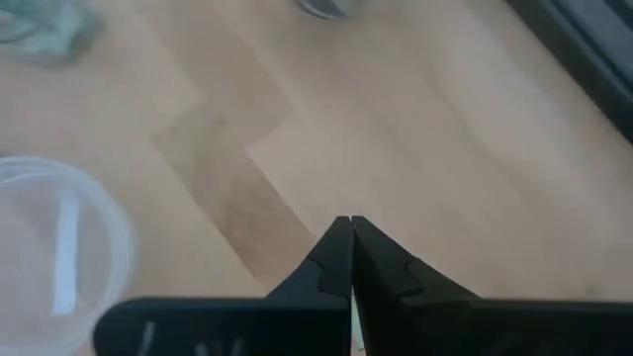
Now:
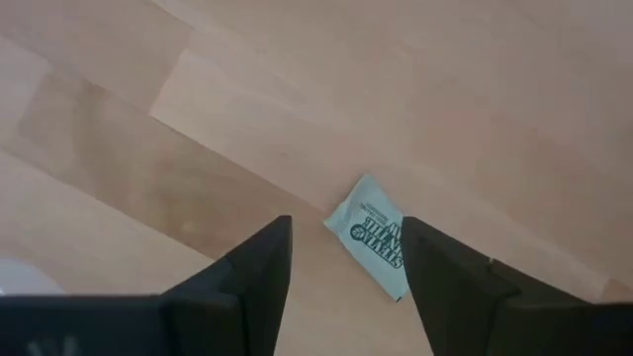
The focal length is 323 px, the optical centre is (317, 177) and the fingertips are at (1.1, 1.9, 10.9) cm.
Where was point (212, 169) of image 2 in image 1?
[268, 200]
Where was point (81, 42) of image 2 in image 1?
[228, 93]
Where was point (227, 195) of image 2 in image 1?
[271, 221]
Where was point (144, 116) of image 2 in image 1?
[243, 151]
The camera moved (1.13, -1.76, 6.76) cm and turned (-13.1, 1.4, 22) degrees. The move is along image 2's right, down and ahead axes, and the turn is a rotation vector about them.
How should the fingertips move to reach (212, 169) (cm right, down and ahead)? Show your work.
Match in image 1: (268, 200)
Lens distortion: small
Corrected for the turn = (268, 200) rotated by (13.1, -1.4, -22) degrees = (258, 146)
Shift in x = 258 - 212 = 46 px
Pixels from centre = 258 - 317 = -59 px
Depth = (focal length * move right - pixels from centre * move ahead) / shift = (323 * 1.13 - (-59) * 6.76) / 46 = (364.99 - (-398.84)) / 46 = 763.83 / 46 = 16.6 cm
Right of the camera = (x - centre x) * depth / focal length = (212 - 317) * 16.6 / 323 = -5.4 cm
Down from the camera = (y - centre y) * depth / focal length = (169 - 177) * 16.6 / 323 = -0.4 cm
Offset = (right, down, depth) - fingertips = (-5.4, -0.4, 16.6) - (1.1, 1.9, 10.9) = (-6.5, -2.3, 5.7) cm
Between the fingers? no
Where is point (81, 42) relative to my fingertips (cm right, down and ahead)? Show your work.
Match in image 1: (228, 93)
Lens distortion: small
Corrected for the turn = (228, 93) rotated by (13.1, -1.4, -22) degrees = (170, 55)
Shift in x = 170 - 81 = 89 px
Pixels from centre = 170 - 317 = -147 px
Depth = (focal length * move right - pixels from centre * move ahead) / shift = (323 * 1.13 - (-147) * 6.76) / 89 = (364.99 - (-993.72)) / 89 = 1358.71 / 89 = 15.3 cm
Right of the camera: about -11.3 cm
Down from the camera: about -6.5 cm
Offset = (right, down, depth) - fingertips = (-11.3, -6.5, 15.3) - (1.1, 1.9, 10.9) = (-12.4, -8.4, 4.4) cm
Between the fingers? no
